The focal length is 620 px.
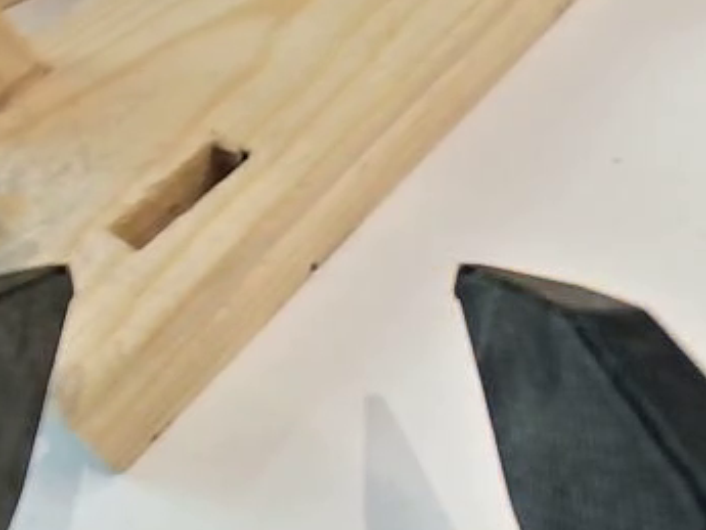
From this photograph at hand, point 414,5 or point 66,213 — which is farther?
point 414,5

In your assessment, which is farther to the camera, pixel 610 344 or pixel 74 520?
pixel 74 520

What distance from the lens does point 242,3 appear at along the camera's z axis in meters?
0.20

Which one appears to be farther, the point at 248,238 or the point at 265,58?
the point at 265,58

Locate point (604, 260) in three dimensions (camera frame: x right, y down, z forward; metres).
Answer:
(0.053, -0.001, 0.145)

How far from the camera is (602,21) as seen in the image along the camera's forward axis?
0.20 m

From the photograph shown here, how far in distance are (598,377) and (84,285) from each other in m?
0.10

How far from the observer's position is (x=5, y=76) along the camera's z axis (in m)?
0.18

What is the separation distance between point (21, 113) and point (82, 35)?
1.65 inches

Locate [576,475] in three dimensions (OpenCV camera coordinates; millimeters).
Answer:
(23, 23, 72)

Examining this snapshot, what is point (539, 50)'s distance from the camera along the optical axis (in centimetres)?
19.8

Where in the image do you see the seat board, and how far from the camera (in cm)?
[377,9], 18.0 cm

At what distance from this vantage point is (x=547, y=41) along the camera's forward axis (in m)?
0.20

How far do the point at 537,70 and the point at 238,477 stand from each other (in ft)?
0.47

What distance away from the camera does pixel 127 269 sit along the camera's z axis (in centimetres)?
12.6

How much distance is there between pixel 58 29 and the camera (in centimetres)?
20.3

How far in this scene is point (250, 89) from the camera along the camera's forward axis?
0.16 meters

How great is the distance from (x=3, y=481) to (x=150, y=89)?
0.416ft
